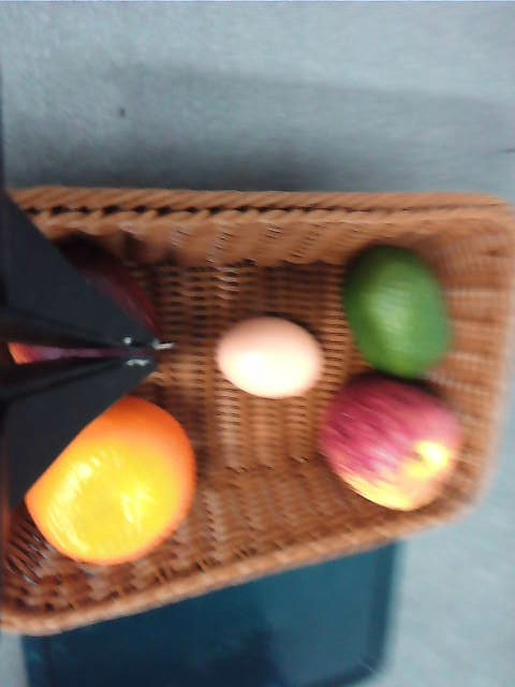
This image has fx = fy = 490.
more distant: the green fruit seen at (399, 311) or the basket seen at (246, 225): The green fruit
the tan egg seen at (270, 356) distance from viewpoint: 24.8 centimetres
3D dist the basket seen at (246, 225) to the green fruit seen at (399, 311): 9.3 centimetres
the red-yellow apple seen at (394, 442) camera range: 25.4 centimetres
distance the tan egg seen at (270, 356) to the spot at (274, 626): 22.9 centimetres
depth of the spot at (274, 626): 36.2 centimetres
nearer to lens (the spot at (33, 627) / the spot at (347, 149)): The spot at (33, 627)
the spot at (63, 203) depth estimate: 18.1 centimetres
